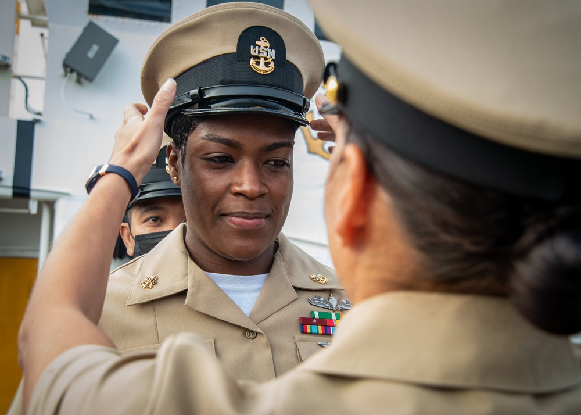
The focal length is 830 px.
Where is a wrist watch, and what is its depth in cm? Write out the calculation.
Position in the image: (117, 171)
Edge pixels: (90, 172), (139, 188)
Apparent size = √((139 - 90)² + (188 - 172)²) = 52 px
True size ≈ 6.1 cm
Distance from the camera = focal length × true size / apparent size = 830 × 6.1 / 52 = 97.4 cm
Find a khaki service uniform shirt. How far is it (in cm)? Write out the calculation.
Position in the image: (216, 310)
Edge pixels: (21, 382), (346, 312)
Apparent size = √((346 - 21)² + (382 - 312)²) = 332 px
True size ≈ 47.5 cm
Distance from the camera = focal length × true size / apparent size = 830 × 47.5 / 332 = 118.8 cm
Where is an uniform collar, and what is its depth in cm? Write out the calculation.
Position in the image: (211, 293)
Edge pixels: (136, 276), (340, 285)
Apparent size = √((340 - 136)² + (285 - 276)²) = 204 px
True size ≈ 30.3 cm
Distance from the camera = focal length × true size / apparent size = 830 × 30.3 / 204 = 123.3 cm
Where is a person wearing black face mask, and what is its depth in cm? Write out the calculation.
Position in the image: (153, 211)
Edge pixels: (134, 257), (165, 147)
Apparent size = √((165 - 134)² + (257 - 147)²) = 114 px
True size ≈ 25.6 cm
Distance from the camera = focal length × true size / apparent size = 830 × 25.6 / 114 = 186.4 cm
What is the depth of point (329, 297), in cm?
130.4
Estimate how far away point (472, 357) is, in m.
0.78
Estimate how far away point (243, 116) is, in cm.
123.3
